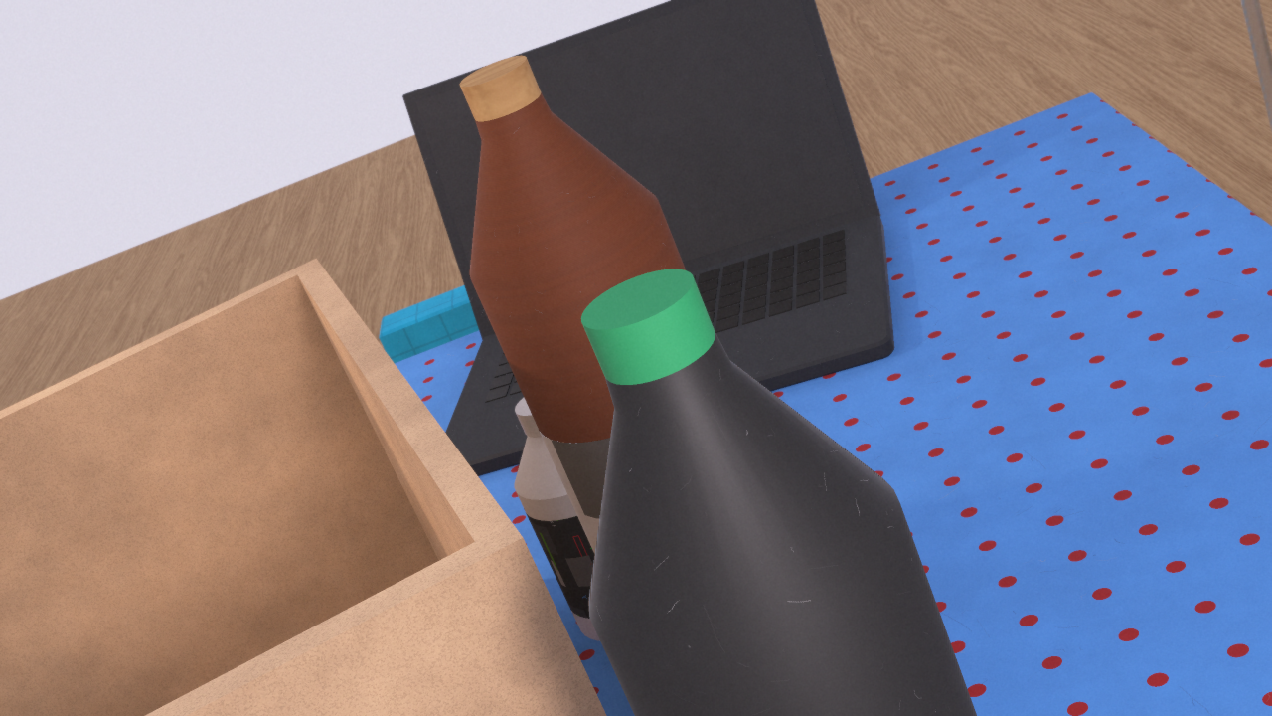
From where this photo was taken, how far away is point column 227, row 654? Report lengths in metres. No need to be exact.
Around 0.9m.
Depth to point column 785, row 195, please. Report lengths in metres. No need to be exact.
Around 1.2m.
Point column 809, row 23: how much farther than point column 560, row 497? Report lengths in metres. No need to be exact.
Around 0.4m.
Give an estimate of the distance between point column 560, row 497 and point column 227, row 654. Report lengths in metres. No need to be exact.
Around 0.2m.
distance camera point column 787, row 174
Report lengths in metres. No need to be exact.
Around 1.2m.
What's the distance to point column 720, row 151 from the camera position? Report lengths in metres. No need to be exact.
Around 1.3m.
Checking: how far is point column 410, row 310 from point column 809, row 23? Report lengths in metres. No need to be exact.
Around 1.4m.
